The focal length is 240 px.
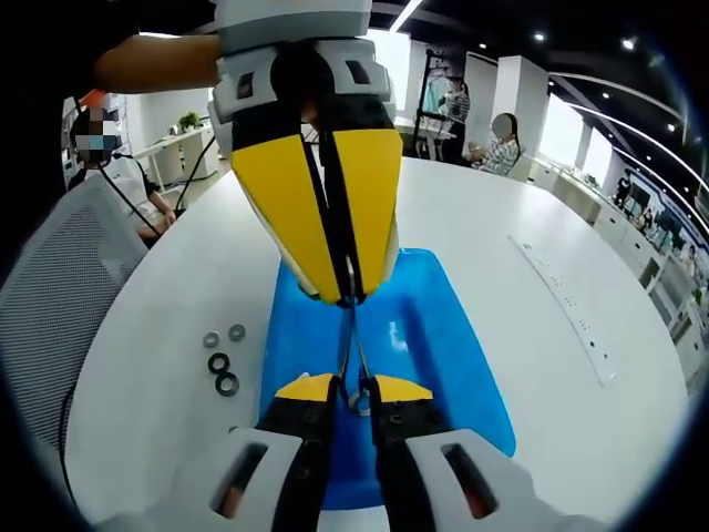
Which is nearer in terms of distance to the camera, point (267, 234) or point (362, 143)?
point (362, 143)

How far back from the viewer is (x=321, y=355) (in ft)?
0.544

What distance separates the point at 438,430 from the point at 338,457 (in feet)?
0.290

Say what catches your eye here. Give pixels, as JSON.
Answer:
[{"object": "grey mesh chair", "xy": [67, 288]}, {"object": "tweezers", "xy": [348, 353]}]

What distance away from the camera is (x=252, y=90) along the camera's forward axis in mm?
61

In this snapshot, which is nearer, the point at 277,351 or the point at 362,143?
the point at 362,143

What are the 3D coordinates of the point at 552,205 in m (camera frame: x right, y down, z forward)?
(0.666, -0.222, 0.564)

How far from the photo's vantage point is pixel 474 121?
3.016 metres

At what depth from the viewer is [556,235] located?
15.04 inches

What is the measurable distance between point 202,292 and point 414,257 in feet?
0.685

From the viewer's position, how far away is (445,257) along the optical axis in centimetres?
27.6

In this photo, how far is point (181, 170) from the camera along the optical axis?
2667 millimetres

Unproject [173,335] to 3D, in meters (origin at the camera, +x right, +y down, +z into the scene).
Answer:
(-0.166, 0.058, 0.159)

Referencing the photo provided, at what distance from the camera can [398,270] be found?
196 millimetres

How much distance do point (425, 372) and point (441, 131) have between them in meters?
2.232

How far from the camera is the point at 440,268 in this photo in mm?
171

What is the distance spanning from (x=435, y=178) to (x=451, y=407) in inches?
20.58

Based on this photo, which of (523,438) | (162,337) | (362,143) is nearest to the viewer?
(362,143)
